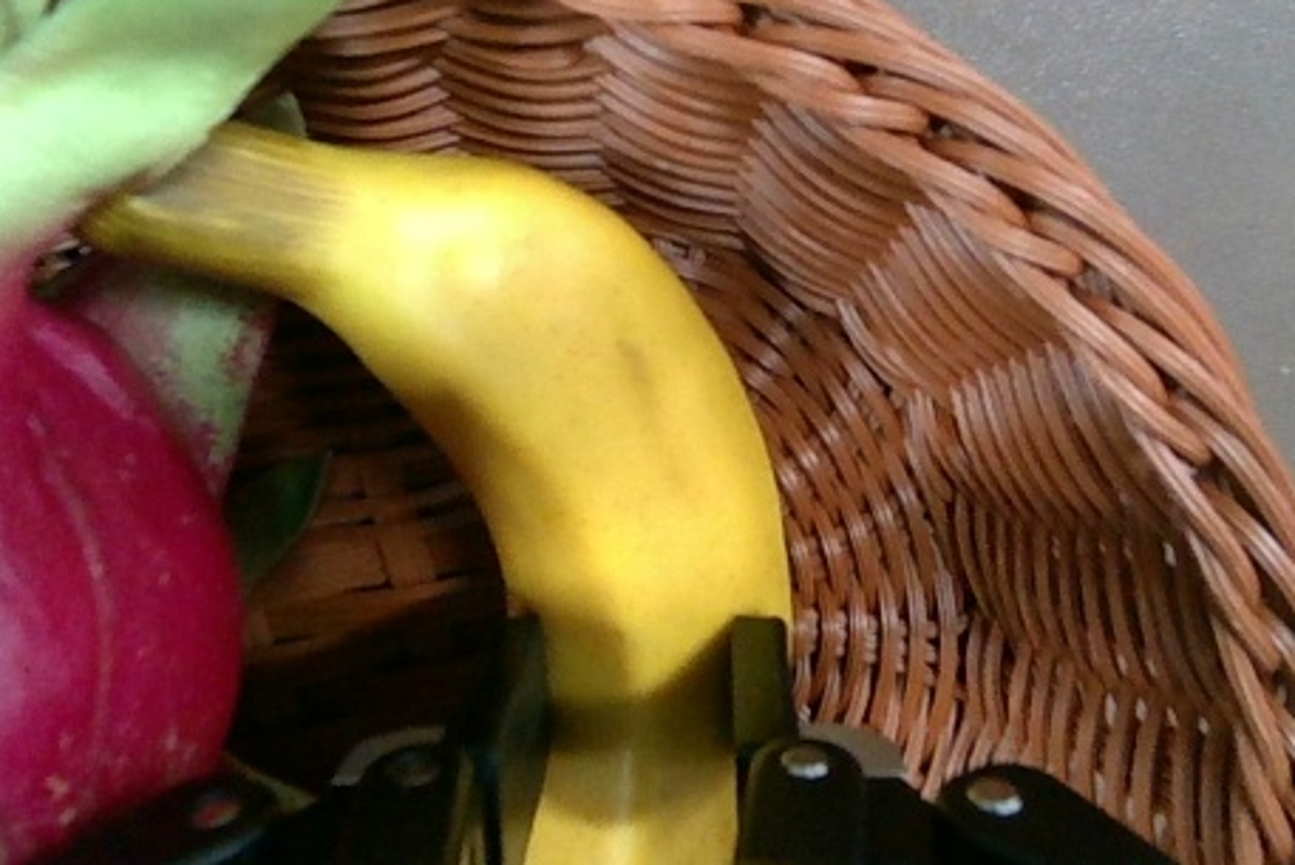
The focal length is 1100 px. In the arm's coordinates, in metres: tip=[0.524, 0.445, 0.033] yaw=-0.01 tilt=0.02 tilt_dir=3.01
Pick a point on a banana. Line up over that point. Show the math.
Banana: at (511, 310)
Where the gripper would land: (637, 679)
Offset right in the picture ≈ -0.012 m
Offset up in the picture ≈ 0.060 m
Picture right, in the arm's axes = (cos(yaw), sin(yaw)) = (cos(-0.01), sin(-0.01)) = (1.000, -0.010)
Picture up, in the arm's axes = (-sin(yaw), cos(yaw)) = (0.010, 1.000)
Move = offset right × picture right + offset up × picture up = -0.012 × (1.000, -0.010) + 0.060 × (0.010, 1.000) = (-0.011, 0.060) m
New position = tip + move = (0.524, 0.445) + (-0.011, 0.060) = (0.513, 0.505) m
Length of the move = √((-0.011)² + 0.060²) = 0.061 m
Lined up already (within 0.02 m)? 0.061 ≥ 0.02, so no
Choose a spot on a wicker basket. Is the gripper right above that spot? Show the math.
Wicker basket: at (1058, 565)
Where the gripper would land: (637, 679)
Offset right in the picture ≈ 0.062 m
Offset up in the picture ≈ 0.018 m
Picture right, in the arm's axes = (cos(yaw), sin(yaw)) = (cos(-0.01), sin(-0.01)) = (1.000, -0.010)
Picture up, in the arm's axes = (-sin(yaw), cos(yaw)) = (0.010, 1.000)
Move = offset right × picture right + offset up × picture up = 0.062 × (1.000, -0.010) + 0.018 × (0.010, 1.000) = (0.062, 0.017) m
New position = tip + move = (0.524, 0.445) + (0.062, 0.017) = (0.586, 0.462) m
Length of the move = √(0.062² + 0.017²) = 0.064 m
Lined up (within 0.02 m)? 0.064 ≥ 0.02, so no
